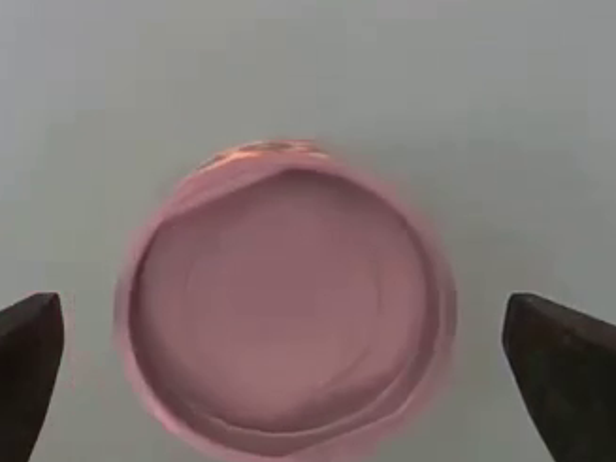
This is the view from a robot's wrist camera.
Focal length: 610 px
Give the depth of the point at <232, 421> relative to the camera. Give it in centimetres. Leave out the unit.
12.5
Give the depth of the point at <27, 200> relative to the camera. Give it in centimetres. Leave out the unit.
13.7
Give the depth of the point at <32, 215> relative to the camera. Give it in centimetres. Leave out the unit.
13.8
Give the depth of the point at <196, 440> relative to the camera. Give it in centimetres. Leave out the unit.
12.3
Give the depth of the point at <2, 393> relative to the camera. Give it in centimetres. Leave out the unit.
8.0
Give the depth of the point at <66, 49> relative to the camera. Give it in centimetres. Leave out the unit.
13.1
